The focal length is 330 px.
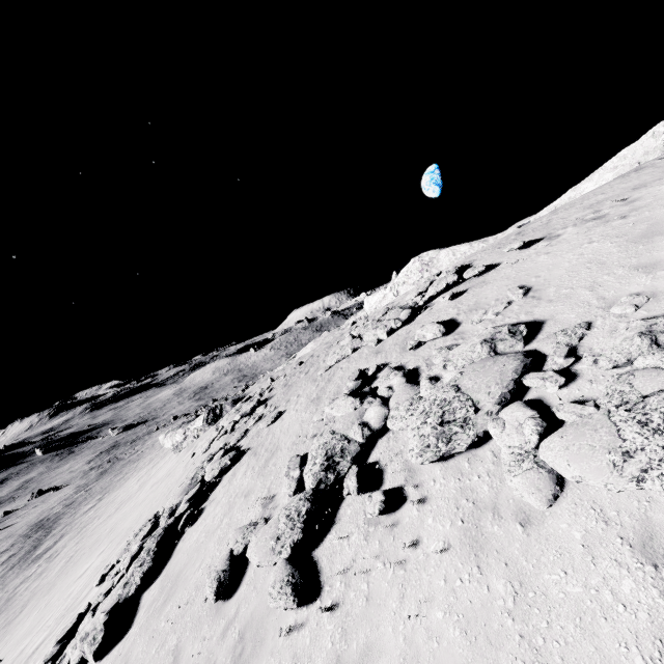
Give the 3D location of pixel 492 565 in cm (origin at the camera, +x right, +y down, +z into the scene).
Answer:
(214, 312, 443)

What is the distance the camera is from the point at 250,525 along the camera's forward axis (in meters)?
8.35

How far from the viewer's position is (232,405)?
30.9 meters

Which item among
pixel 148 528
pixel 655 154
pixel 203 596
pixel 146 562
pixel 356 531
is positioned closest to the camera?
pixel 356 531

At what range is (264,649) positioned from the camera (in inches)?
224

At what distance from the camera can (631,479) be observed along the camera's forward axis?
4.04 metres

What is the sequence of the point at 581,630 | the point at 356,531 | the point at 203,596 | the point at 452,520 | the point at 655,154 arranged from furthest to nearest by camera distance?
the point at 655,154 > the point at 203,596 > the point at 356,531 > the point at 452,520 > the point at 581,630

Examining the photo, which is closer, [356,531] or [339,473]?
[356,531]

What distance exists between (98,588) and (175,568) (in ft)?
23.4

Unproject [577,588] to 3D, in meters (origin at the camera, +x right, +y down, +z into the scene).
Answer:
(2.75, 2.88, 3.73)

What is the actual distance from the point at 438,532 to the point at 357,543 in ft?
5.66

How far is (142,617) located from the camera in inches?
342

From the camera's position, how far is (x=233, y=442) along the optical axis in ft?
51.9

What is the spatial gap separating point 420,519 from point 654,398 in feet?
12.5

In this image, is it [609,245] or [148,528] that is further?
[148,528]

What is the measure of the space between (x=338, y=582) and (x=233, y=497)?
20.1 ft

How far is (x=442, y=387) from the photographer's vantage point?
731 cm

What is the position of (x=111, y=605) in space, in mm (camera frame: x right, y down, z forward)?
(-6485, 8041, 9766)

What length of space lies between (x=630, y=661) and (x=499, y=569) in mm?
1373

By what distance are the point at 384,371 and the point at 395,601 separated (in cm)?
612

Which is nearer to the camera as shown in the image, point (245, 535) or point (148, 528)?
point (245, 535)

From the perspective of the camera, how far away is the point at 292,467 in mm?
8875

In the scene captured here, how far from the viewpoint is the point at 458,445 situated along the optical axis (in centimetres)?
599
